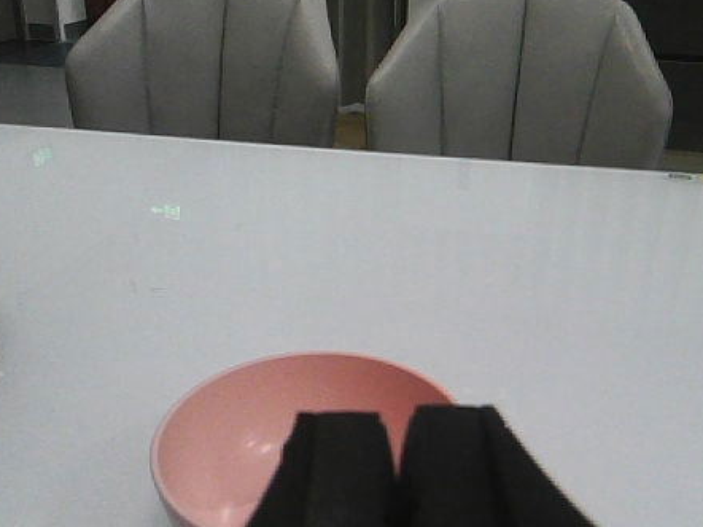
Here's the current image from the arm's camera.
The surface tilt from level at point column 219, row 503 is 49°.
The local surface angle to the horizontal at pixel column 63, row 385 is 0°.
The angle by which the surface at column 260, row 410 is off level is 63°.
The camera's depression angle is 24°.
